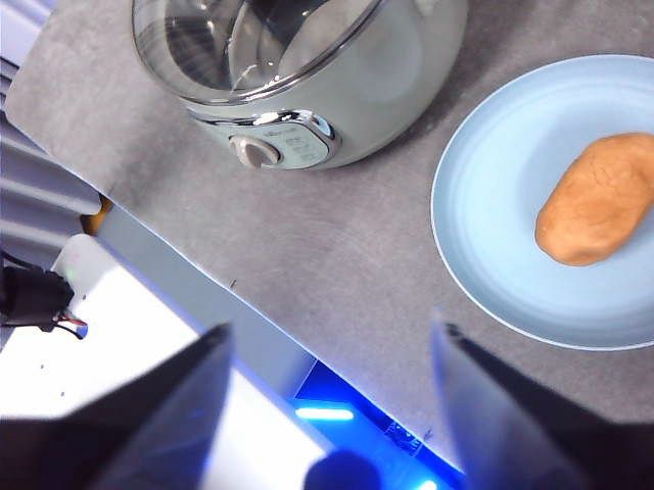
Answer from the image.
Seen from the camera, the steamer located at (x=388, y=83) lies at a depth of 0.32 meters.
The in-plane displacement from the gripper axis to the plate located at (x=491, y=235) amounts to 0.12 meters right and 0.05 meters down.
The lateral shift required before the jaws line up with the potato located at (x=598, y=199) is 0.15 meters right.
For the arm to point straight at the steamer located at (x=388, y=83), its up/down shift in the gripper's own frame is 0.06 meters up.
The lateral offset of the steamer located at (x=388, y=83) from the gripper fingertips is 0.04 meters right.
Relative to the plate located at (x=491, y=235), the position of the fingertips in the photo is lower.
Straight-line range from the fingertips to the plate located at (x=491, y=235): 0.24 meters.
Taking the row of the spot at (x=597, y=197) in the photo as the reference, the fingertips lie below it.
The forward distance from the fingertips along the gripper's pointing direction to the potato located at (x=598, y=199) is 0.14 meters.
